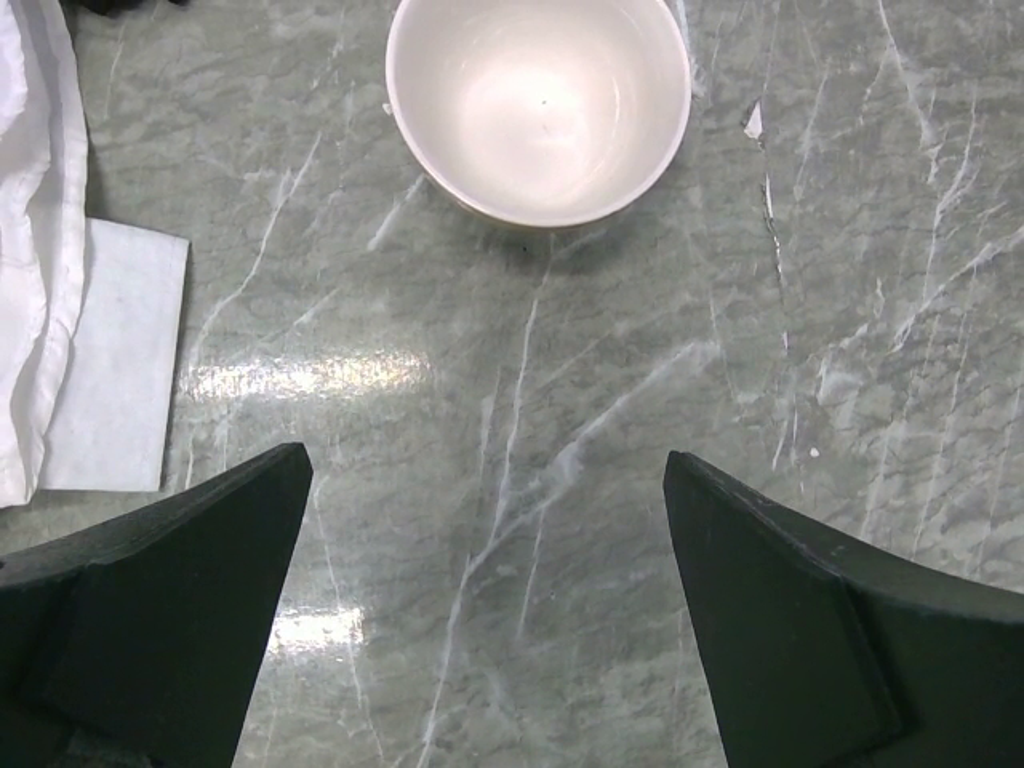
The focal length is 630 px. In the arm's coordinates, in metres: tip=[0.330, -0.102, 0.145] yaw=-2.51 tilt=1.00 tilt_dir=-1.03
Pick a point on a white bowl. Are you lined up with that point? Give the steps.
White bowl: pixel (541, 111)
Going straight down, the gripper lands at: (456, 460)
Error right in the picture ≈ 0.036 m
Error up in the picture ≈ 0.159 m
Picture right, in the arm's axes = (cos(yaw), sin(yaw)) = (cos(-2.51), sin(-2.51)) = (-0.807, -0.590)
Picture up, in the arm's axes = (-sin(yaw), cos(yaw)) = (0.590, -0.807)
Move = error right × picture right + error up × picture up = 0.036 × (-0.807, -0.590) + 0.159 × (0.590, -0.807) = (0.065, -0.150) m
New position = tip + move = (0.330, -0.102) + (0.065, -0.150) = (0.395, -0.252) m
Length of the move = √(0.065² + (-0.150)²) = 0.163 m
Lined up (within 0.02 m)? 0.163 ≥ 0.02, so no
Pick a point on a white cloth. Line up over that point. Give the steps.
White cloth: pixel (108, 431)
Going straight down, the gripper lands at: (456, 460)
Error right in the picture ≈ -0.141 m
Error up in the picture ≈ 0.010 m
Picture right, in the arm's axes = (cos(yaw), sin(yaw)) = (cos(-2.51), sin(-2.51)) = (-0.807, -0.590)
Picture up, in the arm's axes = (-sin(yaw), cos(yaw)) = (0.590, -0.807)
Move = error right × picture right + error up × picture up = -0.141 × (-0.807, -0.590) + 0.010 × (0.590, -0.807) = (0.120, 0.075) m
New position = tip + move = (0.330, -0.102) + (0.120, 0.075) = (0.450, -0.027) m
Length of the move = √(0.120² + 0.075²) = 0.142 m
Already lined up (within 0.02 m)? 0.142 ≥ 0.02, so no
